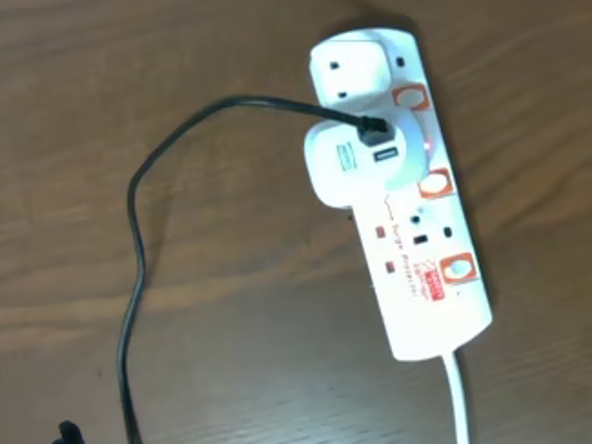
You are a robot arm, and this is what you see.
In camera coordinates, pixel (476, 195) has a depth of 37.5 cm.
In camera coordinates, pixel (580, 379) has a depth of 35.3 cm.
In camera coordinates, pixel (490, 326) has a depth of 36.8 cm.
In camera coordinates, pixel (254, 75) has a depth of 41.3 cm.
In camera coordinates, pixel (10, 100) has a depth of 45.3 cm.
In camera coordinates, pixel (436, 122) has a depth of 36.4 cm.
